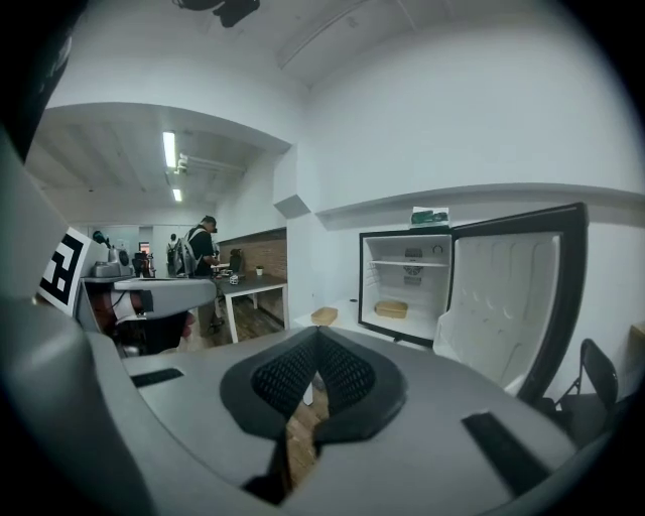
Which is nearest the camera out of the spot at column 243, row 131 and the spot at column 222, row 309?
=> The spot at column 243, row 131
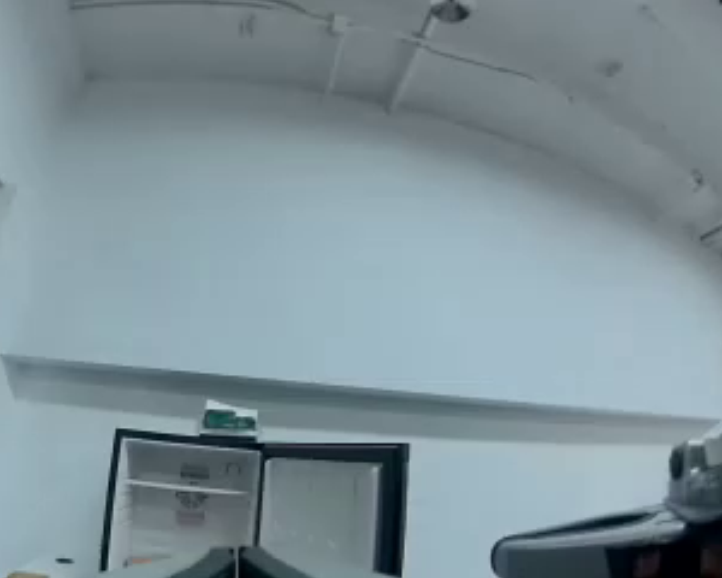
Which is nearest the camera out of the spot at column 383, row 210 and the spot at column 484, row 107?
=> The spot at column 383, row 210
